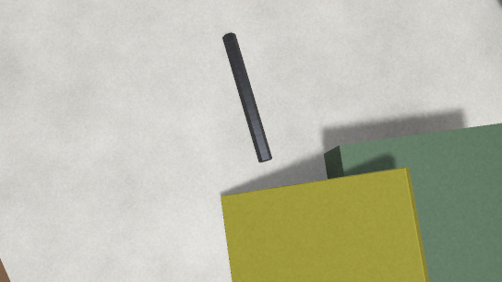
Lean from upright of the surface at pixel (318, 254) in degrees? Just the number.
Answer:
55
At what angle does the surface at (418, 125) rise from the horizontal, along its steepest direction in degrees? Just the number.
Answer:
0
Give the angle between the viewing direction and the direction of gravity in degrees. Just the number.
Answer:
8
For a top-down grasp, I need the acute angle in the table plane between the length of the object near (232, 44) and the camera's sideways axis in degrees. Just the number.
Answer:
74
